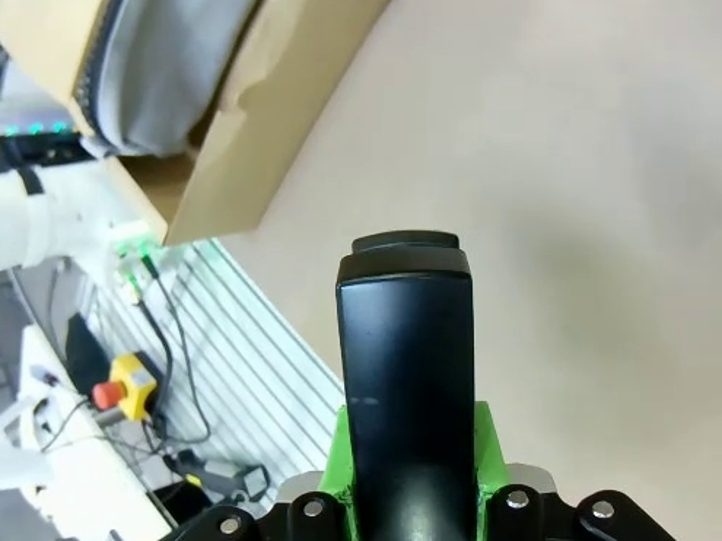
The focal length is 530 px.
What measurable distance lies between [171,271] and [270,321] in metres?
0.18

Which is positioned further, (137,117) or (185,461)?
(185,461)

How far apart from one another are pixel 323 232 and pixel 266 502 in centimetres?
47.4

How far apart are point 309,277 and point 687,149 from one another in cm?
26.2

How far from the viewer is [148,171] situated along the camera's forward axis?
1.235 feet

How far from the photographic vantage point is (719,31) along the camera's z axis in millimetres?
204

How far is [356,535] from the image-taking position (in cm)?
11.0

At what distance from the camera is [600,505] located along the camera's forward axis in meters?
0.09

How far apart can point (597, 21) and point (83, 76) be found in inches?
12.54

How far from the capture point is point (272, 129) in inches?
12.79

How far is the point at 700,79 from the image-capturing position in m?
0.22

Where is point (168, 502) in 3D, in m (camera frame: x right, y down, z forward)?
(-0.306, 0.358, 0.741)

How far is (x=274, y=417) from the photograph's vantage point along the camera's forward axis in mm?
643

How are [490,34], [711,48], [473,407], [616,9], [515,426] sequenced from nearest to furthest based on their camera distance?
[473,407] < [711,48] < [616,9] < [490,34] < [515,426]

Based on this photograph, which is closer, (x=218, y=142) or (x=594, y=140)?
(x=594, y=140)

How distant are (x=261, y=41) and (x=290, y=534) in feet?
0.82

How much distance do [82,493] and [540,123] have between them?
0.98 meters

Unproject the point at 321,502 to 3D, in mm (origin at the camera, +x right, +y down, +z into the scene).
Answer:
(-8, 47, 101)

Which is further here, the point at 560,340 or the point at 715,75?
the point at 560,340

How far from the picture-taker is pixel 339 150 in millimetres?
348

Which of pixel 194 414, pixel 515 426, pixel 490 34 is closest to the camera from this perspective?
pixel 490 34

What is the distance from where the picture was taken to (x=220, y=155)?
1.012 ft

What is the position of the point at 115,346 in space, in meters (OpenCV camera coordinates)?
(-0.412, 0.122, 0.821)
